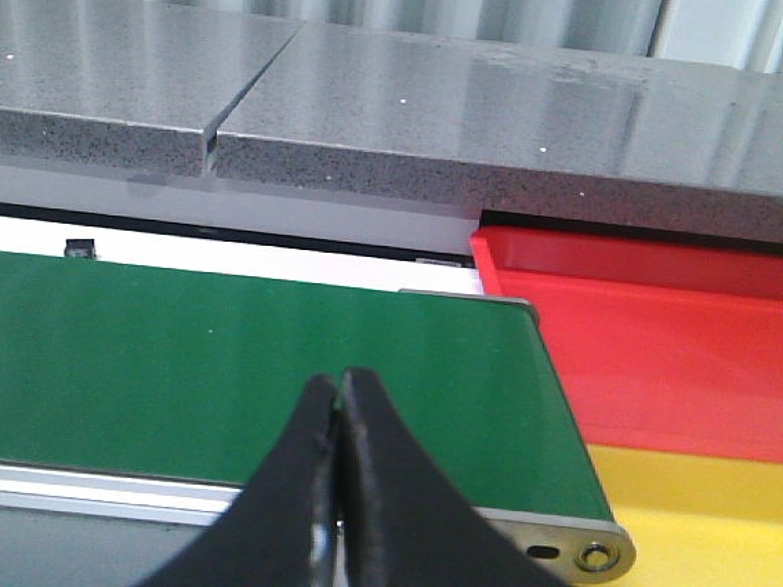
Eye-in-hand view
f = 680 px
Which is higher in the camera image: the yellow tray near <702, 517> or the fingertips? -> the fingertips
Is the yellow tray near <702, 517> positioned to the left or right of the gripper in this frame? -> right
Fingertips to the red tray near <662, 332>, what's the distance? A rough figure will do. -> 44 cm
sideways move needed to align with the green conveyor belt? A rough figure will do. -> left 12 cm
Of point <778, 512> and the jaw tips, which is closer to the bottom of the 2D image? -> point <778, 512>
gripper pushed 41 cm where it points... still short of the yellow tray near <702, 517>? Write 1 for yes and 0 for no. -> 0
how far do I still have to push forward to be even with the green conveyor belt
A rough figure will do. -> 16 cm
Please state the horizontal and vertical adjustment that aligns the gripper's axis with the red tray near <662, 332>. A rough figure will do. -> right 23 cm; down 17 cm
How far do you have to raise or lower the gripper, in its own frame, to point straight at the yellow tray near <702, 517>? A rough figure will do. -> down 18 cm
